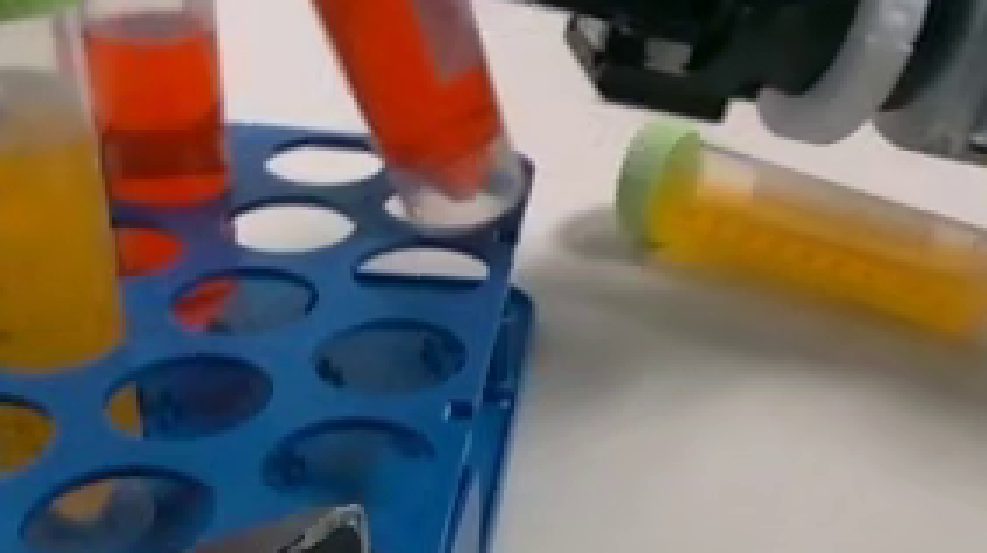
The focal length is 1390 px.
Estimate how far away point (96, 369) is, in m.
0.25
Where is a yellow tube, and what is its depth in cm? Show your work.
Location: (827, 236)
Endpoints: (801, 302), (840, 189)
Size in pixels = sqrt((840 - 801)^2 + (302 - 189)^2) = 120 px
Physical size: about 3.2 cm
Depth = focal length * physical size / size in pixels = 1390 * 3.2 / 120 = 37.1 cm
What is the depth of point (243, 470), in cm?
23.0
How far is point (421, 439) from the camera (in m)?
0.24
